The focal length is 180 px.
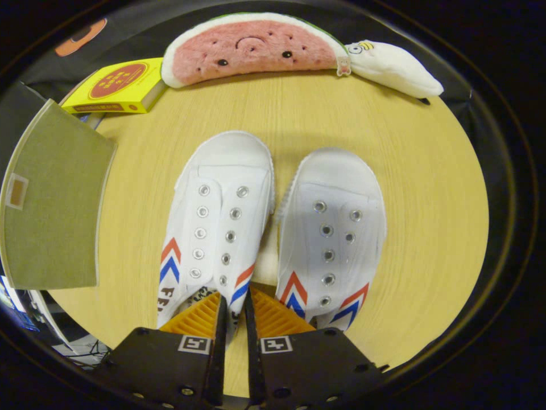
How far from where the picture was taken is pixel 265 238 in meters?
0.163

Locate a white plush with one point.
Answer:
[394, 68]

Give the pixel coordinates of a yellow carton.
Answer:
[115,86]

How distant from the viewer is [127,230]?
168mm

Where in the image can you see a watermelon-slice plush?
[252,48]

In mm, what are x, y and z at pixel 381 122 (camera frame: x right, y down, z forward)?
(159, -131, 198)

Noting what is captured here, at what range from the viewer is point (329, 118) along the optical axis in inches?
7.84

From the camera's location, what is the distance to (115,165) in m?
0.197

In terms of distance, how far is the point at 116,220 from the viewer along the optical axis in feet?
0.566

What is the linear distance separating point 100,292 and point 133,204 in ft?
0.577

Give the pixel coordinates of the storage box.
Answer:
(50,199)

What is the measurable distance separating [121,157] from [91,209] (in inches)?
4.14

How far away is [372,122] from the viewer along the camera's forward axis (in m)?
0.198

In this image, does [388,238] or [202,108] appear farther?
[202,108]

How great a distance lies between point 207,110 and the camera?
0.697 feet

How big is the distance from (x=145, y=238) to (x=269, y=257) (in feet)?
0.457

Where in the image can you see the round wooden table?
[420, 171]

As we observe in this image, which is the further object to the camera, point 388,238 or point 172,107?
point 172,107

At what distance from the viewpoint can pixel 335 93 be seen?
8.45 inches

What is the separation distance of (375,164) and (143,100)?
345 millimetres

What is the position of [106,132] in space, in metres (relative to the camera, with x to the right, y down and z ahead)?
(-0.318, -0.173, 0.218)
